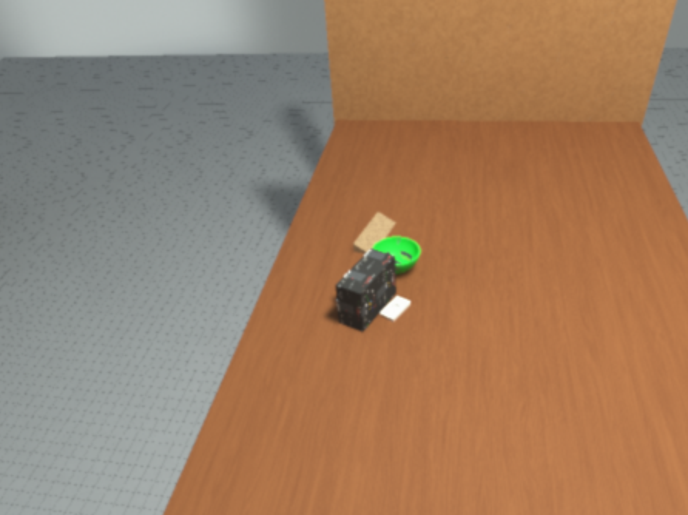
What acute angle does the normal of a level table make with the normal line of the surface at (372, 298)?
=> around 90°
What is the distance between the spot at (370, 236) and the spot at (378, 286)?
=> around 27 centimetres
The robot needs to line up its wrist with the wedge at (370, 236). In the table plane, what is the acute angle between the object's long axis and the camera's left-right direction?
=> around 65°
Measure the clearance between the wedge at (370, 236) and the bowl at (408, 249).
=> around 3 centimetres
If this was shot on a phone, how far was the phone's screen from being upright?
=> around 36°
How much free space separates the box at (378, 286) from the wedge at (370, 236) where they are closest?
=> around 11 centimetres
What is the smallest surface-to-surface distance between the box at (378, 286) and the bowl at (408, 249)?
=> around 3 centimetres
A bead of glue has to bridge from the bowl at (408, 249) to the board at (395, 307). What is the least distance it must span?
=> around 6 centimetres
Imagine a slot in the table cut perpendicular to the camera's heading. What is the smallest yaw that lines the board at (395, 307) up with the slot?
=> around 53°
